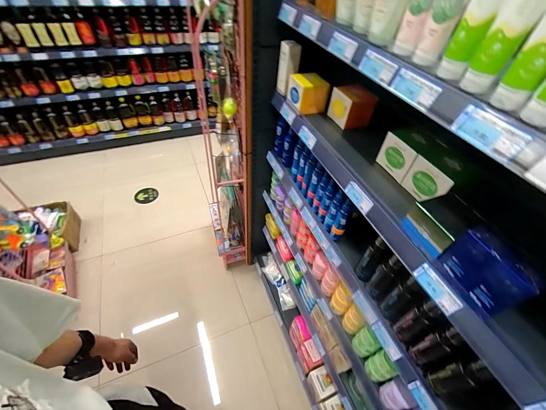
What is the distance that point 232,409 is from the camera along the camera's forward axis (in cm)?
134.0

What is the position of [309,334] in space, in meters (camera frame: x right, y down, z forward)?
(0.169, 0.600, 1.176)

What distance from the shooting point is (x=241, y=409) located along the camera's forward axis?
1.34 metres

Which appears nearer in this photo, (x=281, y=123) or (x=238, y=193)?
(x=281, y=123)

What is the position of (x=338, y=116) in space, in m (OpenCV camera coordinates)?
(0.191, -0.257, 0.734)

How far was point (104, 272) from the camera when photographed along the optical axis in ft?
6.17

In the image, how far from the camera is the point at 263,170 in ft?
3.95

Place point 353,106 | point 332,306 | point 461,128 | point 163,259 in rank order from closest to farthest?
1. point 461,128
2. point 353,106
3. point 332,306
4. point 163,259

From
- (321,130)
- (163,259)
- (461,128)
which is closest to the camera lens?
(461,128)

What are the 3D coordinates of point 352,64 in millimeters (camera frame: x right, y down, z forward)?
(158, -276, 499)

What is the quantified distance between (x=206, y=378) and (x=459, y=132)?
1.59 meters

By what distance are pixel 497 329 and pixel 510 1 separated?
1.384 feet

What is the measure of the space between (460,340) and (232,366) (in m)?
1.35

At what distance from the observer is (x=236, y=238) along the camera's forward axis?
166.8 centimetres

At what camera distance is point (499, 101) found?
0.31m

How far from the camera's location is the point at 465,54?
1.114 ft

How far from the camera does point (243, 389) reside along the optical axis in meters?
1.41

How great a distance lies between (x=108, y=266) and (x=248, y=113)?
1.65m

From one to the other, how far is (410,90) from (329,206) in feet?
1.32

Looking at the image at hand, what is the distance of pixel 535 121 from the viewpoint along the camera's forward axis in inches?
11.32

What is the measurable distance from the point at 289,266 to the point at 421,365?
29.94 inches

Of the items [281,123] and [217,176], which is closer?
[281,123]

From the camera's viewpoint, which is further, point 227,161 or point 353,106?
point 227,161
